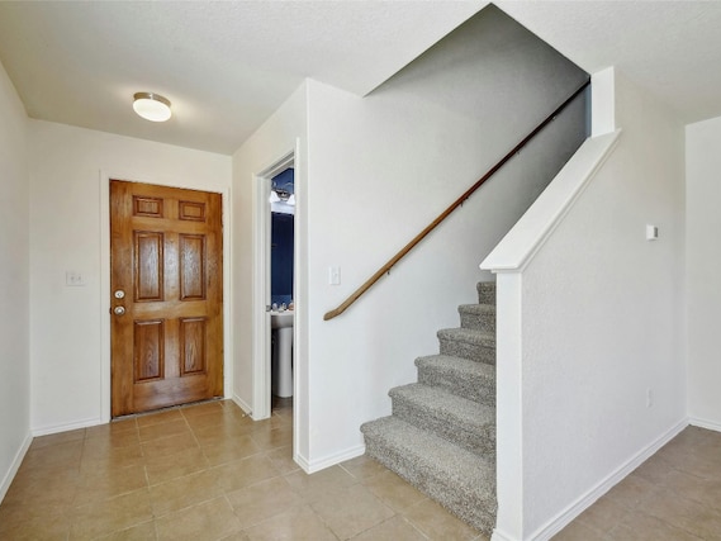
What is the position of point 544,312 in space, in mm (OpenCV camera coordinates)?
(786, 178, 1594)

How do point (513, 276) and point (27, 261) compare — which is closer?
point (513, 276)

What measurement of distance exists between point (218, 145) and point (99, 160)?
90 centimetres

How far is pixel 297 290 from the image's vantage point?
7.72 feet

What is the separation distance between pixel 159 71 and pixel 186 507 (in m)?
2.33

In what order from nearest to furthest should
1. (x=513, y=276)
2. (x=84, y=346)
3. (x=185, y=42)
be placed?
(x=513, y=276)
(x=185, y=42)
(x=84, y=346)

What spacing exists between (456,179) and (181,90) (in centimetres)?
194

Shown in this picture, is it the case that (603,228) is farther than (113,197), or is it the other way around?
(113,197)

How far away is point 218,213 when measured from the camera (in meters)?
3.57

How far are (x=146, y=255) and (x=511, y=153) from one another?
318 centimetres

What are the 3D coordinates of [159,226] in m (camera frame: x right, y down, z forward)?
(-1.73, -0.38, 3.32)

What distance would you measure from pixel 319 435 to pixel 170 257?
6.88 ft

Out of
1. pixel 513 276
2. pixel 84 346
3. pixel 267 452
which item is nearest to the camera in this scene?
pixel 513 276

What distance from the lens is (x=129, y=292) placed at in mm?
3199

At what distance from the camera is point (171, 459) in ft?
8.01

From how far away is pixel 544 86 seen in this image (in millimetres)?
3472

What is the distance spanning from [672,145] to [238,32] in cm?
287

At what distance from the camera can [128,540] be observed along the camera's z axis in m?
1.70

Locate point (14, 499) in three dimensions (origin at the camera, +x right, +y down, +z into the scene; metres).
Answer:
(-1.80, 1.19, 2.04)

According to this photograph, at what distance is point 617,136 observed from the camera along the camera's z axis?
199 cm

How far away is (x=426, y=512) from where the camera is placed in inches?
71.6

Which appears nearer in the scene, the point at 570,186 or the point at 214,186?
the point at 570,186

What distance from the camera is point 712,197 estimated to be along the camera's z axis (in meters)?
2.66
